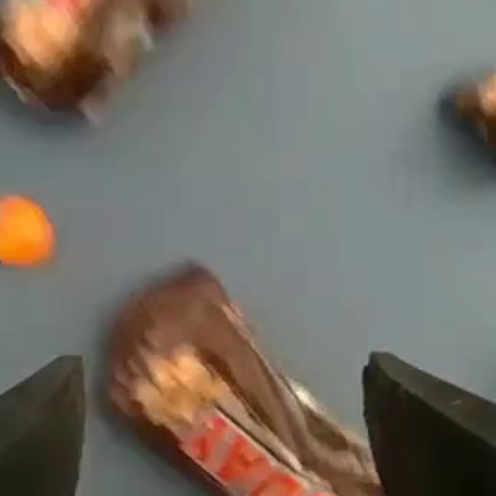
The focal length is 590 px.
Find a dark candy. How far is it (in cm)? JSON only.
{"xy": [246, 425], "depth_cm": 13.0}
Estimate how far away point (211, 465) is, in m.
0.132
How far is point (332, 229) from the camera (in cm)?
18.1
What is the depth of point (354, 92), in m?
0.200
